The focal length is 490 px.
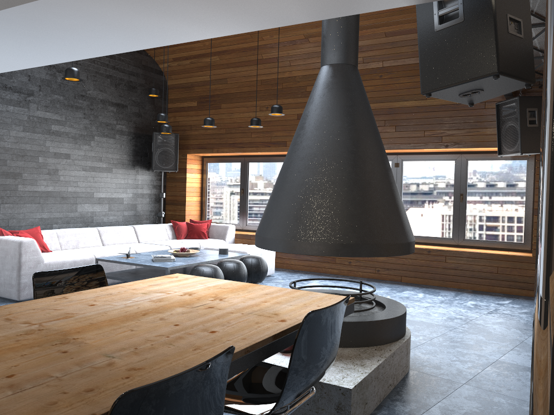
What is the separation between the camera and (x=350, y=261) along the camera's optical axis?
769 cm

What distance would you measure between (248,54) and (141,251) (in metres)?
3.78

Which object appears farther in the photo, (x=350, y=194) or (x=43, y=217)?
(x=43, y=217)

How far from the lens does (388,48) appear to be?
23.8ft

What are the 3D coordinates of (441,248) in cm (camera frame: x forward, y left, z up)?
(713, -237, -59)

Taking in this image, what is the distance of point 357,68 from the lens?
366cm

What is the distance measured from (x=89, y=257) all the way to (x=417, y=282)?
4.50m

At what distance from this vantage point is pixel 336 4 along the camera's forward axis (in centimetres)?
259

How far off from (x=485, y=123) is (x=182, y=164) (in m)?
5.33

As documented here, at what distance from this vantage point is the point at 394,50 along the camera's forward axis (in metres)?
7.23

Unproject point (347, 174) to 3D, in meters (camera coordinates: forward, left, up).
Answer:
(3.32, -0.48, 0.22)

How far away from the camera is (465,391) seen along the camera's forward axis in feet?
10.5

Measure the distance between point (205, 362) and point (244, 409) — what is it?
752mm

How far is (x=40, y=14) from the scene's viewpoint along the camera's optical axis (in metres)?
2.87

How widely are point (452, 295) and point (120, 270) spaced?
432 cm

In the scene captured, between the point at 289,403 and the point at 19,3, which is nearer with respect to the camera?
the point at 289,403

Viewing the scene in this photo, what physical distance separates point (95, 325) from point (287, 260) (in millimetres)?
6454

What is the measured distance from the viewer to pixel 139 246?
7013 millimetres

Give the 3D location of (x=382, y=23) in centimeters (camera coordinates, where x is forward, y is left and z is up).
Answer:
(696, -148, 260)

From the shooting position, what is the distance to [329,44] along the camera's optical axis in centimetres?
362

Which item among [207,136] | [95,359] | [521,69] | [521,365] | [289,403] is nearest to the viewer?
[95,359]

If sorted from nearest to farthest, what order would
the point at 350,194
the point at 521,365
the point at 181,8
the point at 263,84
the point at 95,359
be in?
the point at 95,359 → the point at 181,8 → the point at 350,194 → the point at 521,365 → the point at 263,84

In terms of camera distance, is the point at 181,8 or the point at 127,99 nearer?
the point at 181,8
